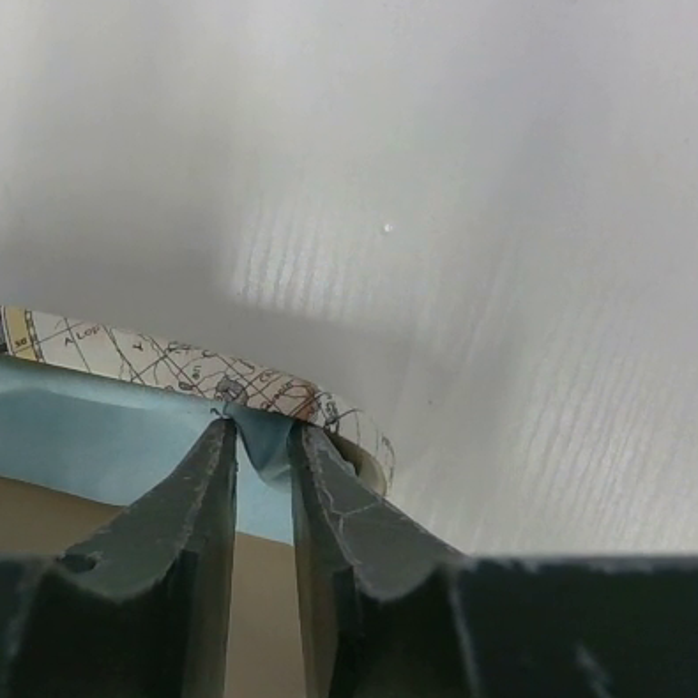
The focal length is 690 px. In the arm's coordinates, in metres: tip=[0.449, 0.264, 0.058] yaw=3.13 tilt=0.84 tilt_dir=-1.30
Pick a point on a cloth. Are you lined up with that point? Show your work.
Cloth: pixel (59, 433)
Spot straight below the gripper: (271, 426)
Offset right in the picture ≈ -0.070 m
Offset up in the picture ≈ -0.010 m
Picture right, in the arm's axes = (cos(yaw), sin(yaw)) = (cos(3.13), sin(3.13)) = (-1.000, 0.012)
Picture up, in the arm's axes = (-sin(yaw), cos(yaw)) = (-0.012, -1.000)
Move = offset right × picture right + offset up × picture up = -0.070 × (-1.000, 0.012) + (-0.010) × (-0.012, -1.000) = (0.070, 0.009) m
Goal = tip + move = (0.449, 0.264) + (0.070, 0.009) = (0.519, 0.273) m
Distance to move = √(0.070² + 0.009²) = 0.071 m
Lined up (within 0.02 m)? 0.071 ≥ 0.02, so no
